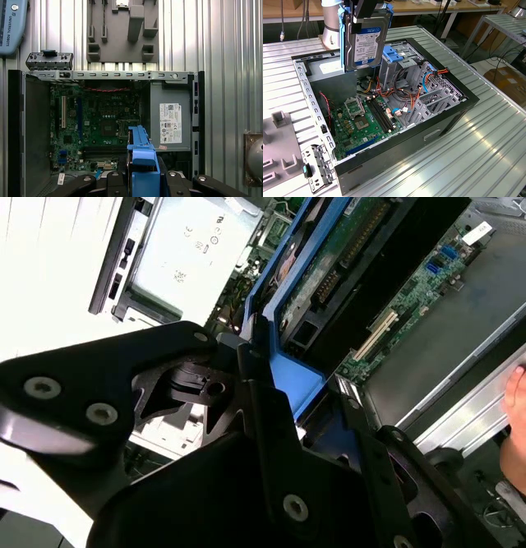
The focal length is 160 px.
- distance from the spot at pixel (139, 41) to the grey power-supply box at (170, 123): 10.6 inches.
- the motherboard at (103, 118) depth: 17.6 inches.
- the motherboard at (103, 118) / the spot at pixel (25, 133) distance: 7.6 inches.
